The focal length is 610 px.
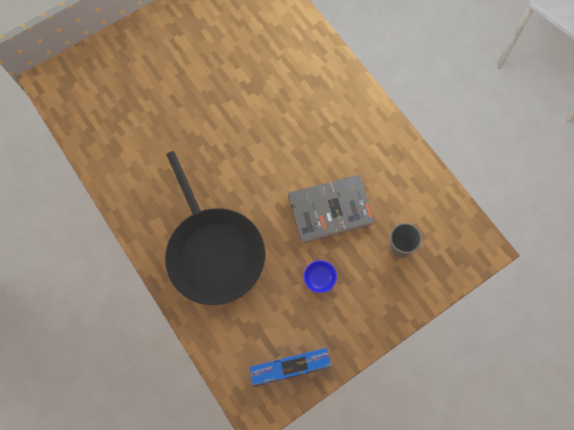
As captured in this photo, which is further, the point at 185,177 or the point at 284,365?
the point at 185,177

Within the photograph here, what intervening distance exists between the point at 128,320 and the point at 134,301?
0.076 metres

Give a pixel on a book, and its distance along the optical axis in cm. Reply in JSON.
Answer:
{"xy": [330, 209], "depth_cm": 152.2}

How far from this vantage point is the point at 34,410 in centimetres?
229.8

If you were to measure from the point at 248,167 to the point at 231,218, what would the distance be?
153 millimetres

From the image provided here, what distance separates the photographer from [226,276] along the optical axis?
150.4 cm

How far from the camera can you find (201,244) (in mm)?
1531

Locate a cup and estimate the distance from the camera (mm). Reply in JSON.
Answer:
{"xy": [404, 239], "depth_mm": 1516}

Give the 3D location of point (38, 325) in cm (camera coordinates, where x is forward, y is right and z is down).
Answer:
(239.5, -95.2, 42.1)

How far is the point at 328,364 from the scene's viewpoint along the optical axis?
1.395 meters

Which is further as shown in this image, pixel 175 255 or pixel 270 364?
pixel 175 255

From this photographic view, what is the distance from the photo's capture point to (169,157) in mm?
1533

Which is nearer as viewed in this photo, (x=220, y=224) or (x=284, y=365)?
(x=284, y=365)

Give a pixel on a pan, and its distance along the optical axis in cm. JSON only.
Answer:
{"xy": [212, 251], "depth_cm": 152.4}

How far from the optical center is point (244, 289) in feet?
4.815

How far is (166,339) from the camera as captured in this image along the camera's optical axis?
2.360 metres

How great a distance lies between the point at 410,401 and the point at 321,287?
0.998 metres

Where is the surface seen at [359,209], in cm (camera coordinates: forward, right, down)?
(152.0, 17.9, -1.4)

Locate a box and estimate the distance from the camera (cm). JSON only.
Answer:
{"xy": [289, 367], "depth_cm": 139.7}

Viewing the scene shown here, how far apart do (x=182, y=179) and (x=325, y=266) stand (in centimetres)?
41.0

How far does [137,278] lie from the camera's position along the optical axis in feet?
7.998
